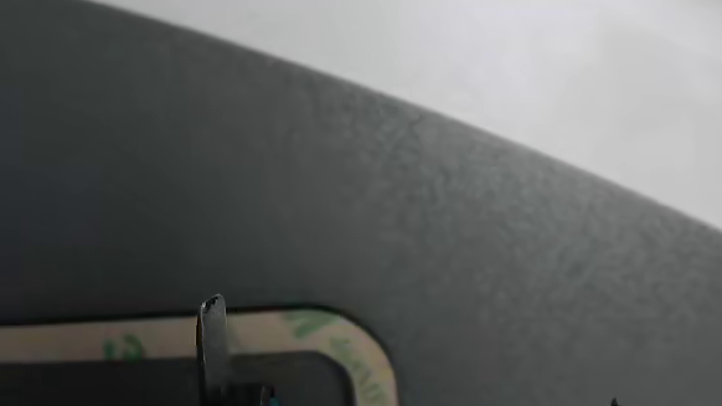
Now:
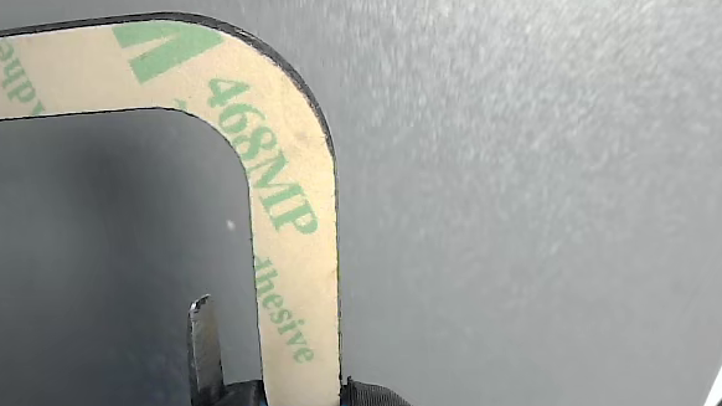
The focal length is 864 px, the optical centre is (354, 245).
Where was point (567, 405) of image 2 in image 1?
out of view
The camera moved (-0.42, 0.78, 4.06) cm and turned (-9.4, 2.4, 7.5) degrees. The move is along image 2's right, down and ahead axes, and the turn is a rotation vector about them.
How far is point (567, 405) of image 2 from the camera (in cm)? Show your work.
Match in image 1: out of view, so can't triangulate
Depth ≈ 20.7 cm
